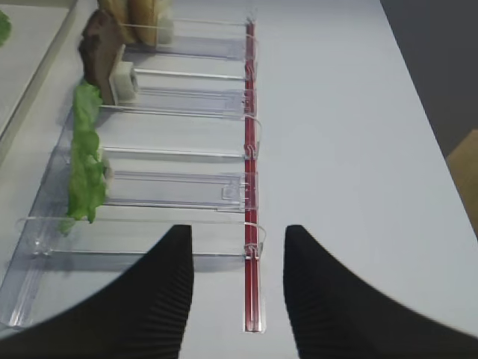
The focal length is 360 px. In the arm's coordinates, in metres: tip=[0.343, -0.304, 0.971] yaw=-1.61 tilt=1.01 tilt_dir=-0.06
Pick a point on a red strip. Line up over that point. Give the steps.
Red strip: at (252, 301)
Spot straight below the gripper: (229, 344)
Offset right in the image ≈ 0.017 m
Offset up in the image ≈ 0.030 m
Image right, in the arm's axes = (cos(yaw), sin(yaw)) = (cos(-1.61), sin(-1.61)) = (-0.039, -0.999)
Image up, in the arm's axes = (-sin(yaw), cos(yaw)) = (0.999, -0.039)
Move = offset right × image right + offset up × image up = 0.017 × (-0.039, -0.999) + 0.030 × (0.999, -0.039) = (0.029, -0.018) m
New position = tip + move = (0.343, -0.304) + (0.029, -0.018) = (0.372, -0.322) m
Length of the move = √(0.029² + (-0.018)²) = 0.034 m
Lined up to begin with (within 0.02 m)? 0.034 ≥ 0.02, so no
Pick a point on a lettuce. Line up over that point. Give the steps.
Lettuce: at (87, 187)
Spot straight below the gripper: (229, 344)
Offset right in the image ≈ -0.098 m
Offset up in the image ≈ 0.081 m
Image right, in the arm's axes = (cos(yaw), sin(yaw)) = (cos(-1.61), sin(-1.61)) = (-0.039, -0.999)
Image up, in the arm's axes = (-sin(yaw), cos(yaw)) = (0.999, -0.039)
Move = offset right × image right + offset up × image up = -0.098 × (-0.039, -0.999) + 0.081 × (0.999, -0.039) = (0.085, 0.095) m
New position = tip + move = (0.343, -0.304) + (0.085, 0.095) = (0.428, -0.209) m
Length of the move = √(0.085² + 0.095²) = 0.127 m
Lined up to begin with (within 0.02 m)? 0.127 ≥ 0.02, so no
